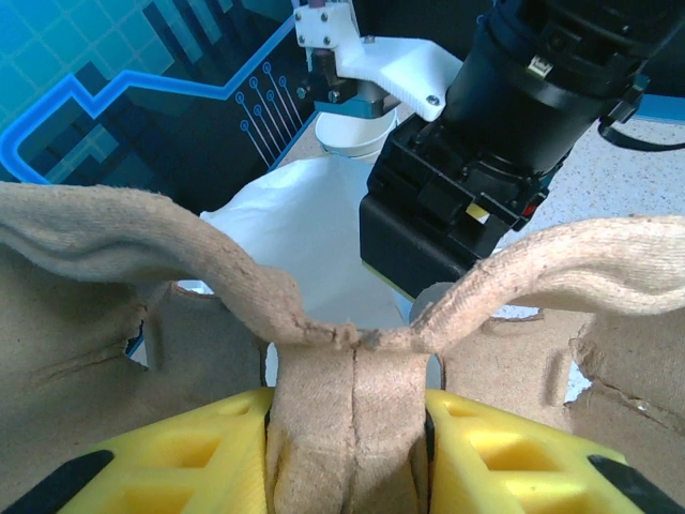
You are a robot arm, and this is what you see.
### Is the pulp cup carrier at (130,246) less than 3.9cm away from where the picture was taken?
no

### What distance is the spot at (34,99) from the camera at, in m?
About 0.424m from the camera.

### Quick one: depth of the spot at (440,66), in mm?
The depth is 180mm.

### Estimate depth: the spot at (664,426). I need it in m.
The spot at (664,426) sits about 0.102m away.

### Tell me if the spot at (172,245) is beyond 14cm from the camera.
no

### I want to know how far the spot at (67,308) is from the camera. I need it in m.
The depth is 0.100m.

